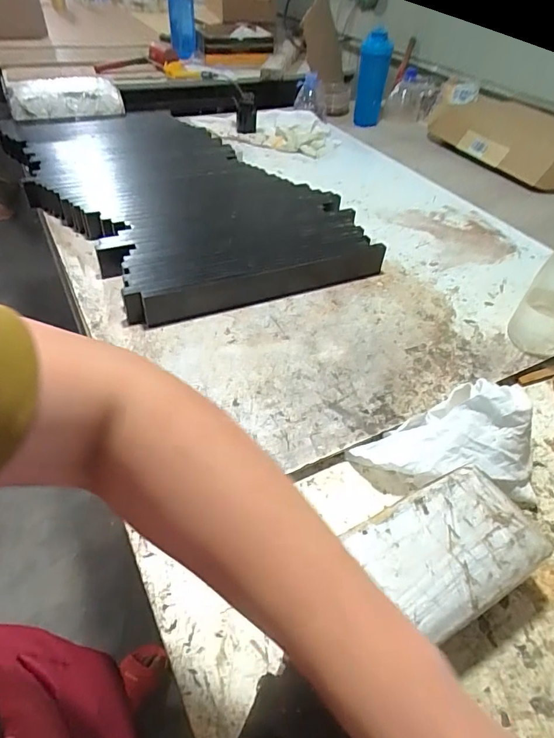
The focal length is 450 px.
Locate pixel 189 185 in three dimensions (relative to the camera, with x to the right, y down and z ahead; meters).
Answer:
(-0.174, -0.366, 0.892)

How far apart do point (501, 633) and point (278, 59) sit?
91.05 inches

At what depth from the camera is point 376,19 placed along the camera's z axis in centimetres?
184.3

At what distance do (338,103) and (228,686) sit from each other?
148.8cm

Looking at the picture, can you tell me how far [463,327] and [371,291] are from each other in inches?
5.91

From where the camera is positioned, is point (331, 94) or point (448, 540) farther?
point (331, 94)

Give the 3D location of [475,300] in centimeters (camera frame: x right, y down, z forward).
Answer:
(32.0, -11.0, 72.2)

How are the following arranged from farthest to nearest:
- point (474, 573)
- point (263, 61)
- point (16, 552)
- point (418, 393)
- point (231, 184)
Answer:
point (263, 61), point (16, 552), point (231, 184), point (418, 393), point (474, 573)

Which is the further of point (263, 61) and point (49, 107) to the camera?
point (263, 61)

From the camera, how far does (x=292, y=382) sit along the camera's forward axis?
1.838ft

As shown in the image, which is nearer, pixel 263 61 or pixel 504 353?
pixel 504 353

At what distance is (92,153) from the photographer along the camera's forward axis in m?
1.022

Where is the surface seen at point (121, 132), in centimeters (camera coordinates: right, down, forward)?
(-37.6, -57.1, 108.0)

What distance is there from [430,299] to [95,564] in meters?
1.173

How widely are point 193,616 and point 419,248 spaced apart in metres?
0.710

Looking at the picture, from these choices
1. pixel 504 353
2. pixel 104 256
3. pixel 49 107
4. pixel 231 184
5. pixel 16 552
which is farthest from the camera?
pixel 16 552

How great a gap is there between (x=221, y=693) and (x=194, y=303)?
440 millimetres

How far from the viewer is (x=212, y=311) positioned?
2.130 ft

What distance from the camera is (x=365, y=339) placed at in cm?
63.4

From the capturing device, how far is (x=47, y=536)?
51.05 inches

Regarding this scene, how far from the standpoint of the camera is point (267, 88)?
197.9 cm

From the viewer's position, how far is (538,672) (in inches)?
14.48

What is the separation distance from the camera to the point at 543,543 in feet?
1.252
